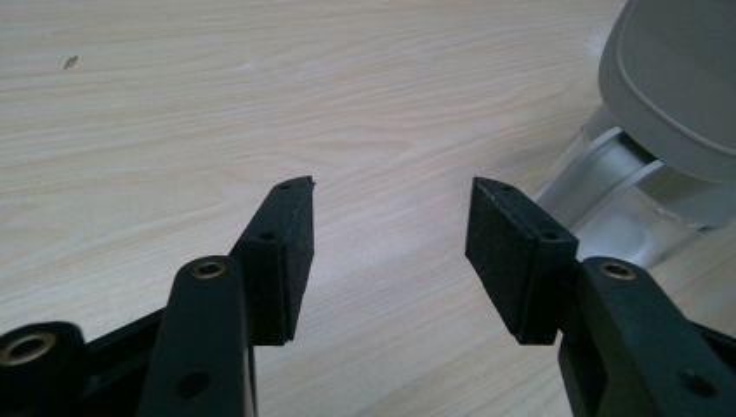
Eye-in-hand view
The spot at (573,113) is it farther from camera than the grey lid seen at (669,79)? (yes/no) yes
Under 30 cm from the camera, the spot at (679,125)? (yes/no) yes
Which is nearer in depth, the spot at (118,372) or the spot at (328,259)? spot at (118,372)
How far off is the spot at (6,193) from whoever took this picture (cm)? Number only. 18.8
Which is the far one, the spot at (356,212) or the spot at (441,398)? spot at (356,212)
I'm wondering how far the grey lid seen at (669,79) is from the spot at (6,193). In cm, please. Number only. 29.3
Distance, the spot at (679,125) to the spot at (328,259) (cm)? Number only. 15.4
